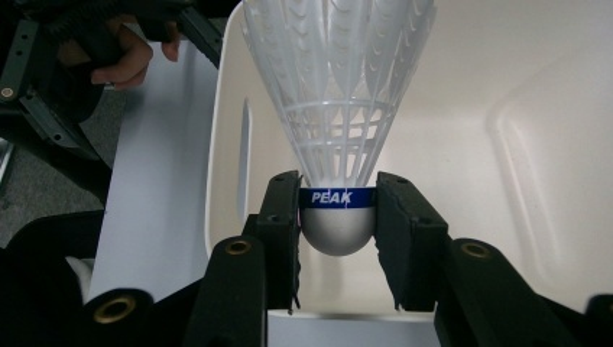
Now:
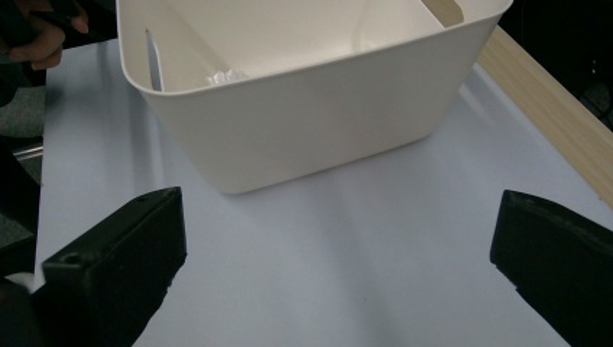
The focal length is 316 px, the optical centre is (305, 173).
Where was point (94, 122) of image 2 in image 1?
[167, 145]
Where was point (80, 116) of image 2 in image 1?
[154, 134]
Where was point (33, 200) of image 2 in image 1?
[101, 179]
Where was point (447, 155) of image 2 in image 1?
hidden
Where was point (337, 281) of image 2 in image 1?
out of view
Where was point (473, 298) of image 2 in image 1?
out of view
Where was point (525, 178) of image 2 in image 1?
out of view
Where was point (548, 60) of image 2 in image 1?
out of view
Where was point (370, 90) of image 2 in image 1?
hidden
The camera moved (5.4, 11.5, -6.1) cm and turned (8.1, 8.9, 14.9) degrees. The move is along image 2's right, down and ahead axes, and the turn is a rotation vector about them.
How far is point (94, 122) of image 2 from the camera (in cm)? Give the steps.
Match in image 1: (167, 145)
Lens distortion: small
Without the rotation = (167, 145) rotated by (-8.1, -8.9, -14.9) degrees = (106, 235)
Disparity in y = 235 - 122 = 113 px
Pixels from centre = 235 - 173 = 62 px
Depth = (focal length · move down - pixels from centre · move ahead) / disparity = (316 · 11.5 - 62 · (-6.1)) / 113 = (3634 - (-378.2)) / 113 = 4012.2 / 113 = 35.5 cm
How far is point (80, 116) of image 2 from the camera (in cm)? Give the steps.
Match in image 1: (154, 134)
Lens distortion: small
Without the rotation = (154, 134) rotated by (-8.1, -8.9, -14.9) degrees = (89, 228)
Disparity in y = 228 - 116 = 112 px
Pixels from centre = 228 - 173 = 55 px
Depth = (focal length · move down - pixels from centre · move ahead) / disparity = (316 · 11.5 - 55 · (-6.1)) / 112 = (3634 - (-335.5)) / 112 = 3969.5 / 112 = 35.4 cm
